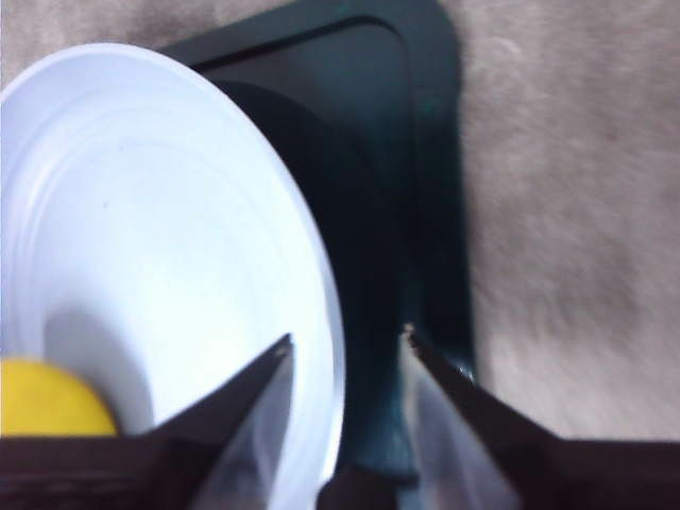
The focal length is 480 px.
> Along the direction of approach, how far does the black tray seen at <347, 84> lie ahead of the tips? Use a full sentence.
The gripper's remaining advance to be level with the black tray seen at <347, 84> is 5 cm.
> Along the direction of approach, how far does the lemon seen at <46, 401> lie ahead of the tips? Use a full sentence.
The gripper's remaining advance to be level with the lemon seen at <46, 401> is 4 cm.
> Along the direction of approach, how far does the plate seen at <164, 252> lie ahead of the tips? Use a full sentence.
The gripper's remaining advance to be level with the plate seen at <164, 252> is 7 cm.
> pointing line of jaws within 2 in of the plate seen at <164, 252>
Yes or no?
no
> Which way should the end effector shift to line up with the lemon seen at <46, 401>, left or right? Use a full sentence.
To center on the lemon seen at <46, 401>, the arm must translate left.
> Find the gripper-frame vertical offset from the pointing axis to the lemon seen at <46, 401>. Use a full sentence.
The gripper's vertical error to the lemon seen at <46, 401>, expressed in its own frame, is 4 cm down.
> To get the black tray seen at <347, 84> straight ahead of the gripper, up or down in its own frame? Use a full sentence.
In the tool frame, the vertical direction toward the black tray seen at <347, 84> is up.
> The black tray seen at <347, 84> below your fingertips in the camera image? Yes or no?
No.
